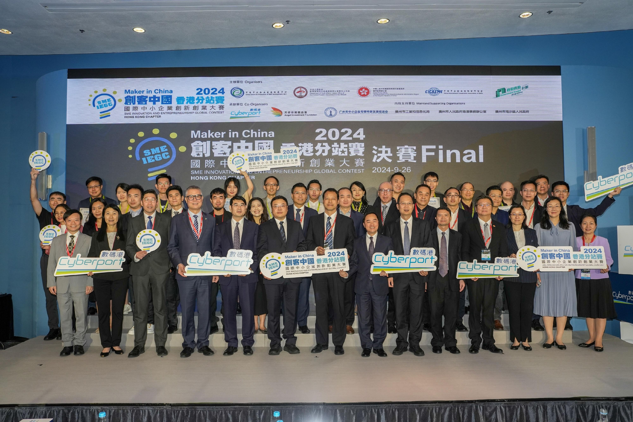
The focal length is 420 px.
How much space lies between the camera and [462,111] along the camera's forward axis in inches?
229

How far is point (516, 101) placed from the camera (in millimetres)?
5836

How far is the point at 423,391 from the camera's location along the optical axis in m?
3.32

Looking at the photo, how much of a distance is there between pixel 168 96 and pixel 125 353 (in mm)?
3416

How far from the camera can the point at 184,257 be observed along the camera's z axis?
13.9 ft

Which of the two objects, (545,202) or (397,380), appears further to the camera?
(545,202)

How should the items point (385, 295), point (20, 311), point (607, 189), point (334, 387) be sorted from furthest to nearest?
point (20, 311)
point (607, 189)
point (385, 295)
point (334, 387)

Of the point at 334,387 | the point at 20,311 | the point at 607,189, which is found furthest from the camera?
the point at 20,311

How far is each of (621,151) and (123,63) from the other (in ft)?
23.7

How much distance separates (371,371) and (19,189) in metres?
5.91

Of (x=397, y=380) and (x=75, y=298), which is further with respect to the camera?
(x=75, y=298)

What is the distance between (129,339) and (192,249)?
1427 mm

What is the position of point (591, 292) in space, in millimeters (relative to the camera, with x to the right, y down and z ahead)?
(2907, 859, 4445)

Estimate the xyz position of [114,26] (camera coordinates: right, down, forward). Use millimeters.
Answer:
(-2571, -2352, 5359)

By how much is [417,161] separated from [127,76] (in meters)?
4.22

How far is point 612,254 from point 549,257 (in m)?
2.42

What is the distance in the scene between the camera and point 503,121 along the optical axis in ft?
19.1

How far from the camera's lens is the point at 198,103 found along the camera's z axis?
5.85 metres

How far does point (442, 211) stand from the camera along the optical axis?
4.30 m

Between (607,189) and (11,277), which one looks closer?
(607,189)

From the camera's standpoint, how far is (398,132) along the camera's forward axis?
5.83 metres

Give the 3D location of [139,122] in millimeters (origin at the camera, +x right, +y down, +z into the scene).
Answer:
(-2453, -1225, 5840)

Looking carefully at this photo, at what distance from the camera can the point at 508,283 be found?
435cm
